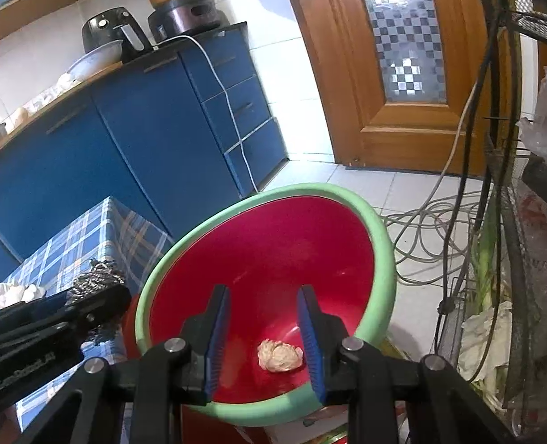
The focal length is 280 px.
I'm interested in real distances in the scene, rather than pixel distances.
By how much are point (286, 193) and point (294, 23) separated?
3.333ft

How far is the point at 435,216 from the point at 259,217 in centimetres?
83.3

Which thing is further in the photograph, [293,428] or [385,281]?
[293,428]

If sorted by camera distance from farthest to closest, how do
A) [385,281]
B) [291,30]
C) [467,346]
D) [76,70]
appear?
[291,30]
[76,70]
[467,346]
[385,281]

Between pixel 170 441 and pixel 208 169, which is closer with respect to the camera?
pixel 170 441

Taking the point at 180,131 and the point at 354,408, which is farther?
the point at 180,131

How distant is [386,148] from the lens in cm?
107.7

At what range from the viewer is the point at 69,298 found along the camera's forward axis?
5.63 inches

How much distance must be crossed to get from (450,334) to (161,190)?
3.324 ft

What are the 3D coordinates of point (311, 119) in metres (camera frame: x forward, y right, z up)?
(1.258, 0.185, 0.495)

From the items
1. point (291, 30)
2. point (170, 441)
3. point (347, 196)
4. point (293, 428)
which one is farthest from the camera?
point (291, 30)

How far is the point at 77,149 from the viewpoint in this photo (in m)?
0.634

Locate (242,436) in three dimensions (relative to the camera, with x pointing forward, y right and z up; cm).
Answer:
(30.5, -4.1, -31.1)

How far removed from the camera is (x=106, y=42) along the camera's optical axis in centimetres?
73.9

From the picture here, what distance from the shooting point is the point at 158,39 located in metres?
0.926

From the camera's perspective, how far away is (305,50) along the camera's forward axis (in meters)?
1.009

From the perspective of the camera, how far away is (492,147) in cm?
27.7

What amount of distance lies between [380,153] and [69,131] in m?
1.175

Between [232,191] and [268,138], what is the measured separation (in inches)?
13.45

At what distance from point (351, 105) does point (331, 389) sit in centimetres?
114.2

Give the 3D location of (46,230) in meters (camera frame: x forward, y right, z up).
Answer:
(0.590, -0.653, -0.023)

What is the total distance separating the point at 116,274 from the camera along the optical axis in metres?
0.171

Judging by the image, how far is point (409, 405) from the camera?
0.063 meters
